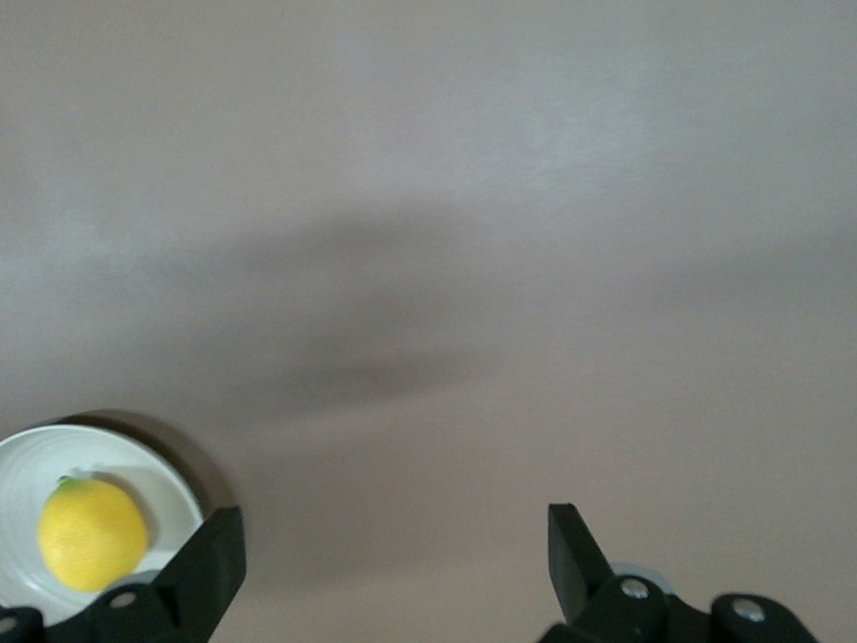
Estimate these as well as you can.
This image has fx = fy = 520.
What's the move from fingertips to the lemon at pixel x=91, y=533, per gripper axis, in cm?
23.5 centimetres to the left / 11.7 centimetres down / 20.0 centimetres forward

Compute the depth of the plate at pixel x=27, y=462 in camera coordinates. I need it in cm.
around 41.2 centimetres

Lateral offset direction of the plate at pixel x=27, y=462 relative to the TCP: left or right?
left

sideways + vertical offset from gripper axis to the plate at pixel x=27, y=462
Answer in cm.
31.2 centimetres to the left / 8.1 centimetres down

